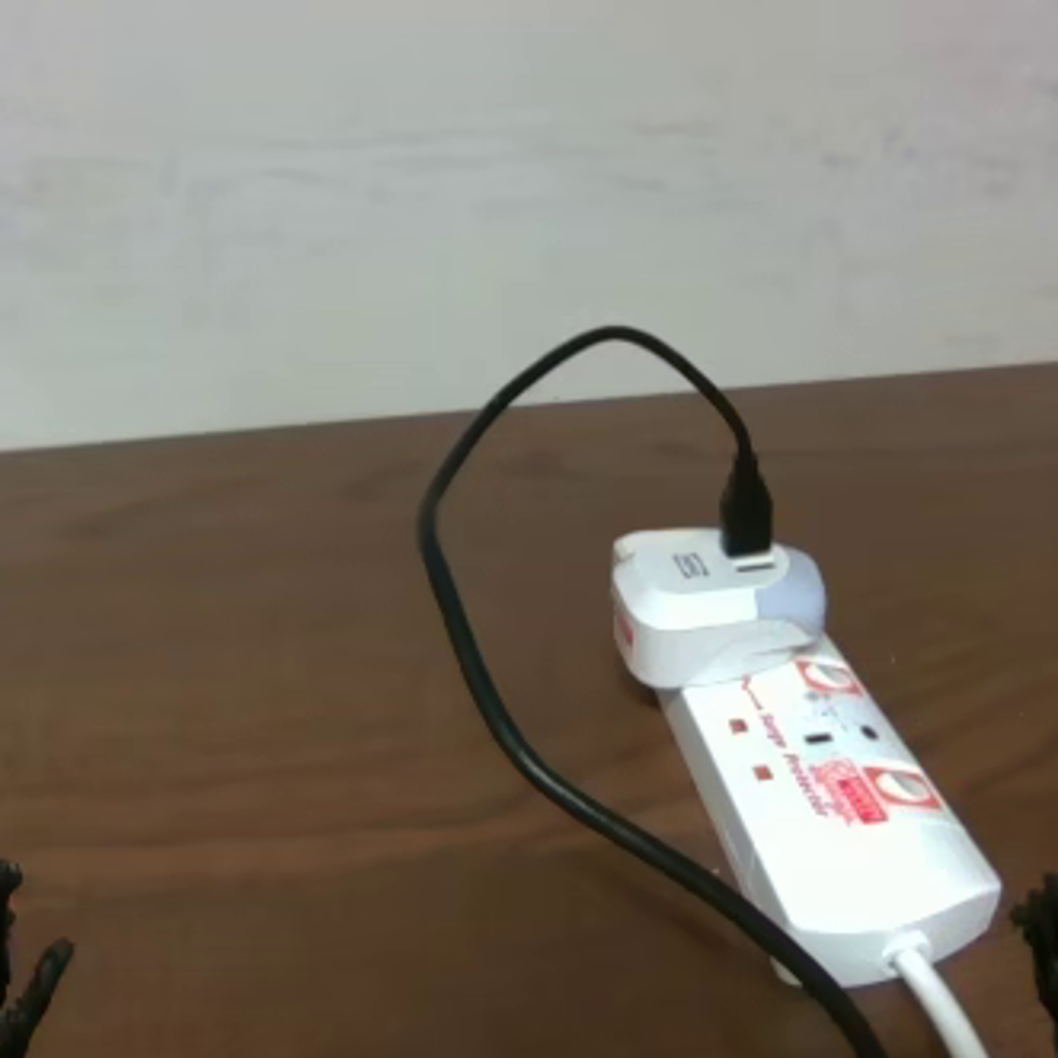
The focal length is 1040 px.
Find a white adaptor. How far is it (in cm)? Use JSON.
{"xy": [855, 861], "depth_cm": 28.1}
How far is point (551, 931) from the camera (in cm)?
29.6
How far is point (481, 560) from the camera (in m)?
0.474
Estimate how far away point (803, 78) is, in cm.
55.8
